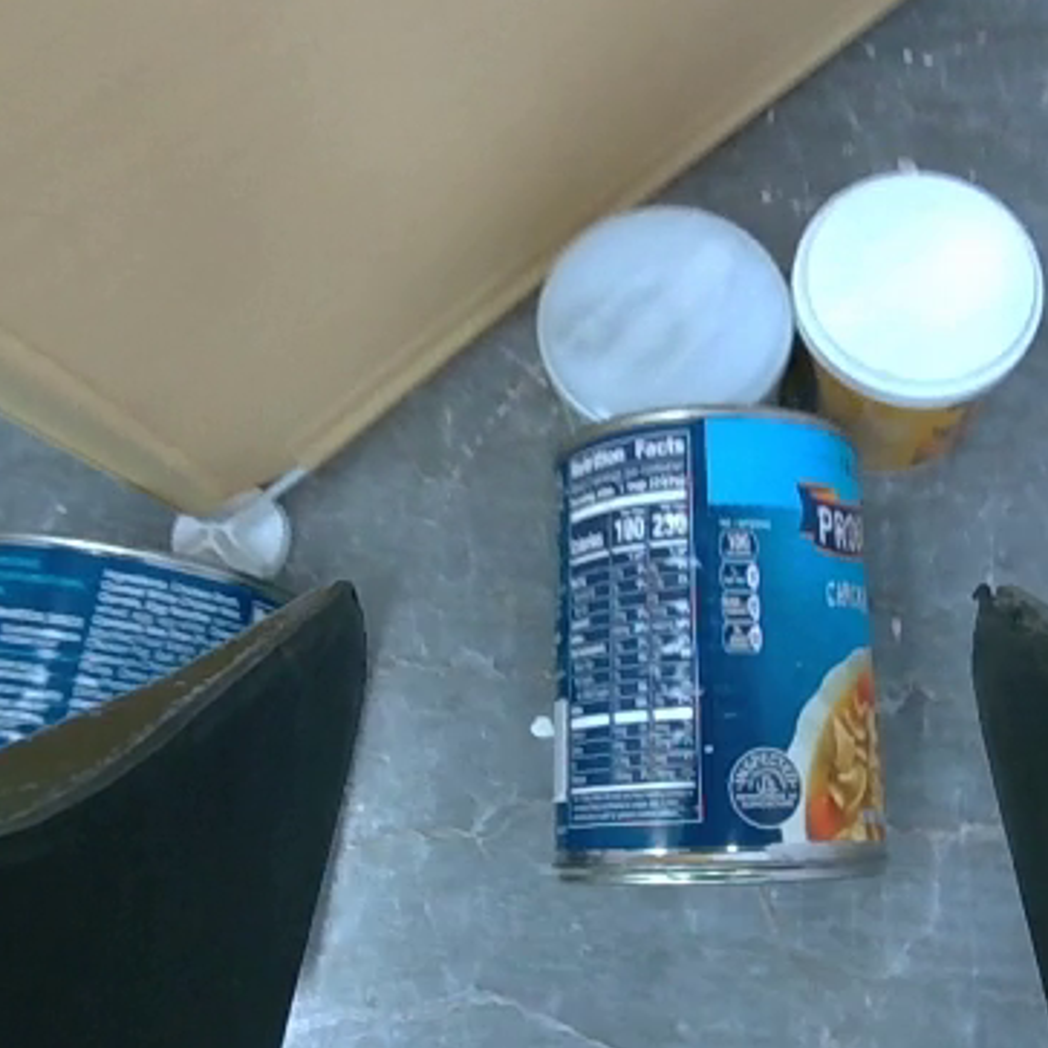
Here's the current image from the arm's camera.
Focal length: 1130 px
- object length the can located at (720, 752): 10.8 cm
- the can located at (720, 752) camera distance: 25.2 cm
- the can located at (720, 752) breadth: 7.7 cm
